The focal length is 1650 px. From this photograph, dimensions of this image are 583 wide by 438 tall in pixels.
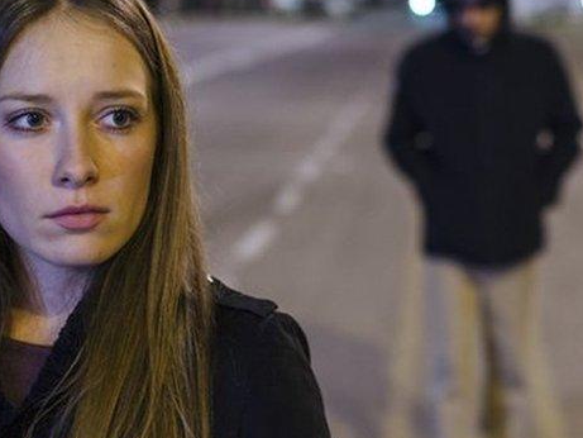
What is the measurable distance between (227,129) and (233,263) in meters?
12.9

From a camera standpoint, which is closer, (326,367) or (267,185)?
(326,367)

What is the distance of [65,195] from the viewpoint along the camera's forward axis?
1.88m

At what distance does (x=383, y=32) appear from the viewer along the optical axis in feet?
253

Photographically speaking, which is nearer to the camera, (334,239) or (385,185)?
(334,239)

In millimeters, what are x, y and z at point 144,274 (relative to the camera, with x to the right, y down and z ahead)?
(-168, 63, 1894)

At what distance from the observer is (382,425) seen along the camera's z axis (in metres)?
8.04

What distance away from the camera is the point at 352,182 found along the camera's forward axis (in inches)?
753

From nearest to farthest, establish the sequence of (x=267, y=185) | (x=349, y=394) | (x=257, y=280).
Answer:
(x=349, y=394)
(x=257, y=280)
(x=267, y=185)

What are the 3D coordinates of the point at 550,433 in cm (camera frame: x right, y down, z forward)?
(126, 105, 799)

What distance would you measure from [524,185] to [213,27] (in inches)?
2625

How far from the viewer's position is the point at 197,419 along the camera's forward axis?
1.81m

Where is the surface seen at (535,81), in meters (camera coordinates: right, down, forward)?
(0.99, -0.56, 6.65)

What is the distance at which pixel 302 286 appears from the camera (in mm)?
11954

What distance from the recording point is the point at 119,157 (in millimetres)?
1893

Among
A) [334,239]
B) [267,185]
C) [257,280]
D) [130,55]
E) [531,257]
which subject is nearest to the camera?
[130,55]

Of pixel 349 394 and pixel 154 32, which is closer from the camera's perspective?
pixel 154 32

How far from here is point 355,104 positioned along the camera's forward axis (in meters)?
32.1

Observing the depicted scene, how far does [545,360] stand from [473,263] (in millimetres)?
3261

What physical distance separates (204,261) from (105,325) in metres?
0.16

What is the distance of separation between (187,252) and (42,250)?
168 mm

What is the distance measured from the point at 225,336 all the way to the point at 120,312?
0.12 metres

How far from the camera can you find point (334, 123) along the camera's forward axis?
2771 centimetres
